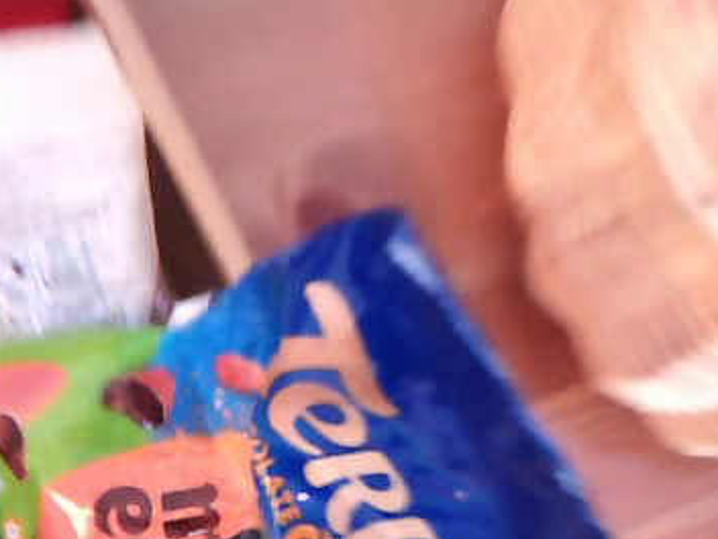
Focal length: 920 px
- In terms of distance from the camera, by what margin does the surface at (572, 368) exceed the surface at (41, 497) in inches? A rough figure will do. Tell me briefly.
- Around 3 inches deeper.
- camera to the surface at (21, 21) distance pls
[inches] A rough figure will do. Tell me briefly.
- Close to 10 inches.
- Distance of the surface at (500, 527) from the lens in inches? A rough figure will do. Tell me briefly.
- The surface at (500, 527) sits about 6 inches away.
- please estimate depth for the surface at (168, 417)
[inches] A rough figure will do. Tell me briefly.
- Somewhere near 7 inches.
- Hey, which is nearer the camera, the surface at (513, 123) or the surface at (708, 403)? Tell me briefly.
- Pretty sure it's the surface at (708, 403).
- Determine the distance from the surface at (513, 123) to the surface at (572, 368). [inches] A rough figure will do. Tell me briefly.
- Approximately 3 inches.
